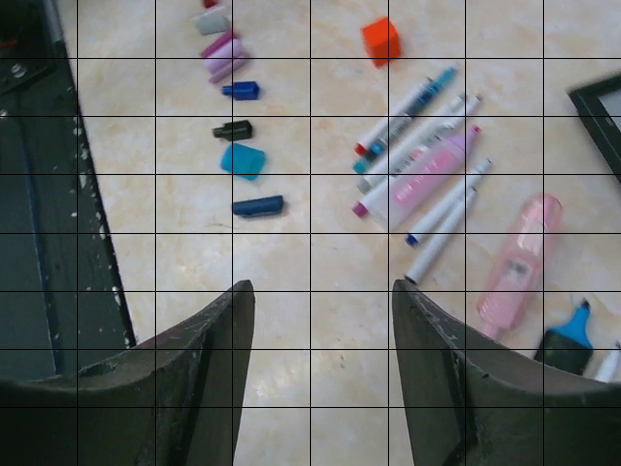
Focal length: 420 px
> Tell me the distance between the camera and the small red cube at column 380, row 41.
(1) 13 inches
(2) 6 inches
1
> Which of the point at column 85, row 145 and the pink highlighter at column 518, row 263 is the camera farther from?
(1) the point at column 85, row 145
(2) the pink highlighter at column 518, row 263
1
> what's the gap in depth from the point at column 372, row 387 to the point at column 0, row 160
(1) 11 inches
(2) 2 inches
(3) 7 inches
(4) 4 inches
3
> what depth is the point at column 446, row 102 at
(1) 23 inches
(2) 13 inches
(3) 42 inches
2
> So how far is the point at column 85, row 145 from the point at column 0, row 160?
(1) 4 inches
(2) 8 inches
1
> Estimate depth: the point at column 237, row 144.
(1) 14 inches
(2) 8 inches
1
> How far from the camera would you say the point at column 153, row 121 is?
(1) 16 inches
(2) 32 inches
1
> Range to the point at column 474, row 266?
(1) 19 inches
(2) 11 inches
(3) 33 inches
2
